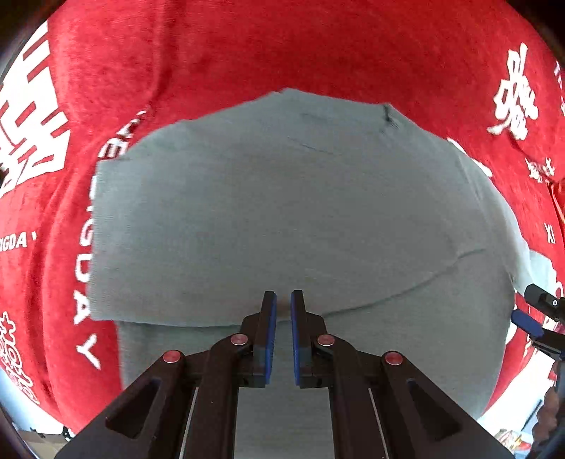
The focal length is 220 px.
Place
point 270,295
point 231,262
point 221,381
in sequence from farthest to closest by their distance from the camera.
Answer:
1. point 231,262
2. point 270,295
3. point 221,381

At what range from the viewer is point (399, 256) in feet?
0.567

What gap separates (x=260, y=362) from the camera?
2.63 inches

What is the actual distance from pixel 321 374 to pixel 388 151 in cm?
22.6

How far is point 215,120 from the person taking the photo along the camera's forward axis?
195 millimetres

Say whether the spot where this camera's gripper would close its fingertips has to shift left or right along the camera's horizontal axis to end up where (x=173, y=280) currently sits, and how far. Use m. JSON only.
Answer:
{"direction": "left", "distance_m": 0.076}

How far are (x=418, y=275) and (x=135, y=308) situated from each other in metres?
0.234

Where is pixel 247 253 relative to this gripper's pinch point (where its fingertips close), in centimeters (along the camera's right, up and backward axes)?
(-2.7, 2.5, -2.8)

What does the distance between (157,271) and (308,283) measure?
111mm

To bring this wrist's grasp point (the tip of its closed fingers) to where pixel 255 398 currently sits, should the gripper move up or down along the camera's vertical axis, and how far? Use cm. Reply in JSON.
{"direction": "down", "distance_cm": 8.1}

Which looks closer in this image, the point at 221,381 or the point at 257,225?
the point at 221,381

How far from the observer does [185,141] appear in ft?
0.610

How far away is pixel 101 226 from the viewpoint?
0.496 feet

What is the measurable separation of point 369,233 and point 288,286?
8.2 centimetres

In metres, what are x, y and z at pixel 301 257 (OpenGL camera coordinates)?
(0.013, -0.013, -0.163)

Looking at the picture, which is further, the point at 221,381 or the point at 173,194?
the point at 173,194

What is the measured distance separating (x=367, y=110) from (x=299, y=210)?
0.168 meters

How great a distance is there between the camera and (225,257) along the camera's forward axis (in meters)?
0.155

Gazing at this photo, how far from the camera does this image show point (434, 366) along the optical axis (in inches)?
5.60

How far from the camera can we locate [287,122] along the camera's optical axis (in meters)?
0.203

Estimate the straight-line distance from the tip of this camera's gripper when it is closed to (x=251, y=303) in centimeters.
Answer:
2.5

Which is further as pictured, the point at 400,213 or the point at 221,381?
the point at 400,213

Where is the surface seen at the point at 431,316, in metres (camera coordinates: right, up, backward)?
(0.137, -0.071, -0.160)

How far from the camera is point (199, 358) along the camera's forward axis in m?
0.066

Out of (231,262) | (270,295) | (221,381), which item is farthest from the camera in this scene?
(231,262)

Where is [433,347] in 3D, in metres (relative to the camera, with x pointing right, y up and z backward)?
(0.139, -0.099, -0.149)

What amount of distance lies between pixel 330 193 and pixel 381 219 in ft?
0.170
